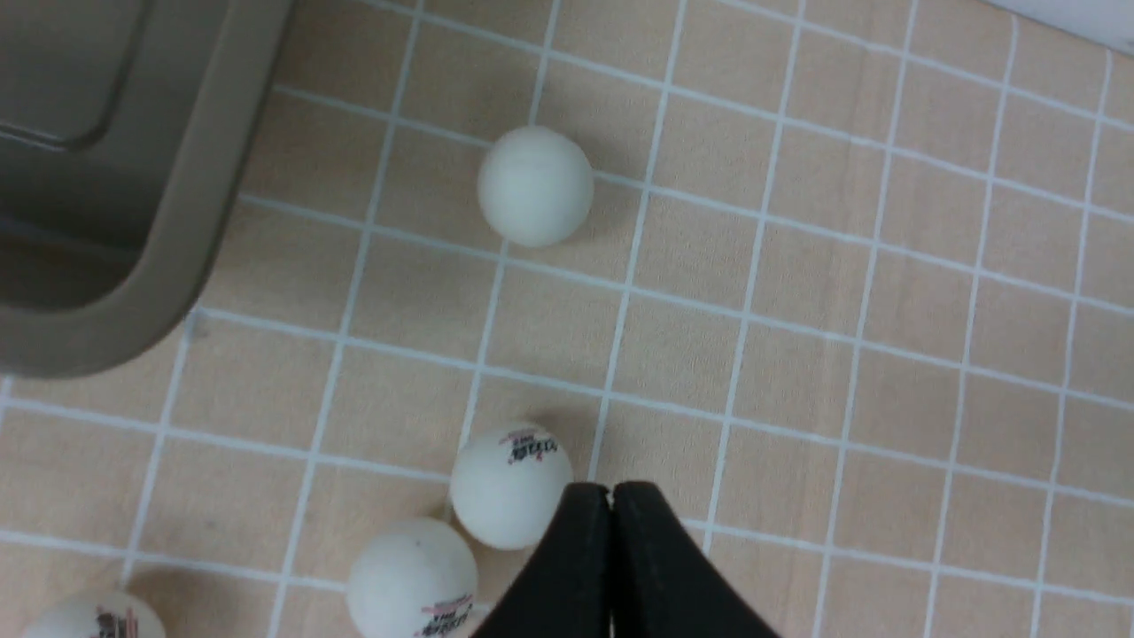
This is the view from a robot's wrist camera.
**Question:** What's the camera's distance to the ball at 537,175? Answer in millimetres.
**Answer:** It's about 258 millimetres away.

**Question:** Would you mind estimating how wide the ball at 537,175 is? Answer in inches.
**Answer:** 1.5 inches, roughly.

